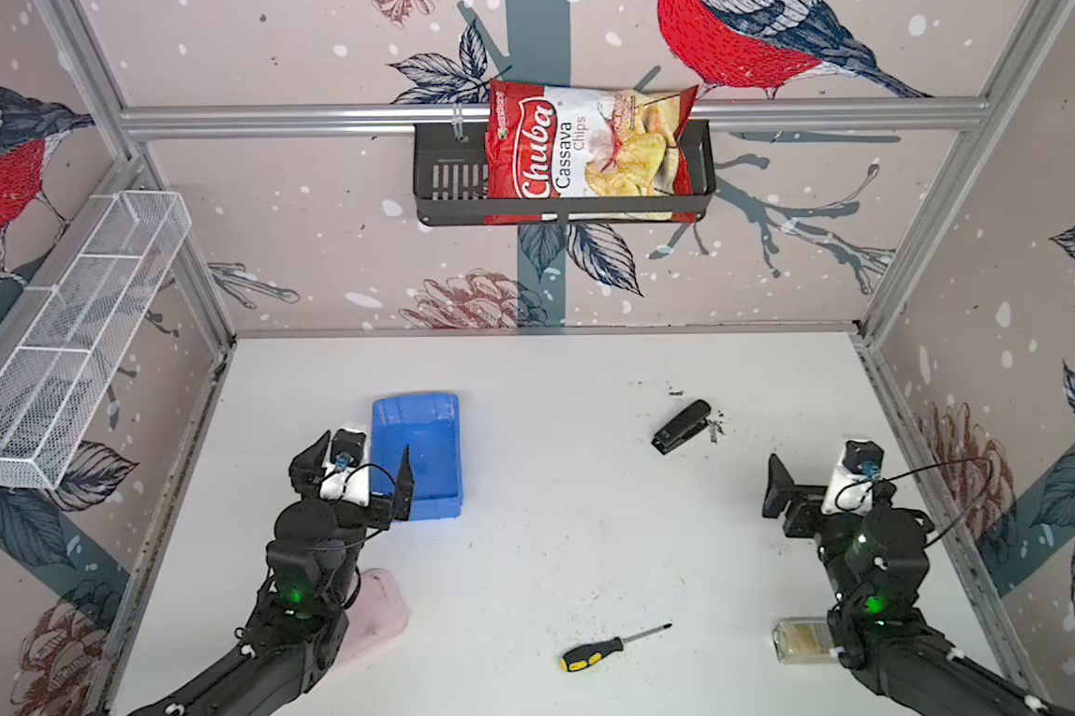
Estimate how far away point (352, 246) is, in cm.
113.4
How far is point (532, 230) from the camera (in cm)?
112.6
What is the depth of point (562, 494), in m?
1.021
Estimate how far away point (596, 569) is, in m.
0.953
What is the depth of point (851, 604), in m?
0.669
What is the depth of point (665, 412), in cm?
110.4
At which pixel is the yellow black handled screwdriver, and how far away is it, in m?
(588, 655), 0.845 m
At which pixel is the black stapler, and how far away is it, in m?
(691, 421), 1.060 m
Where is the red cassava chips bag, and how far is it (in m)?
(558, 153), 0.893 m
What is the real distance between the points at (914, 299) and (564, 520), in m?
0.740
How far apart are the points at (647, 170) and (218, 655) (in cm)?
73.5
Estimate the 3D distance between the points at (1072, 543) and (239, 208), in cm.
124.4
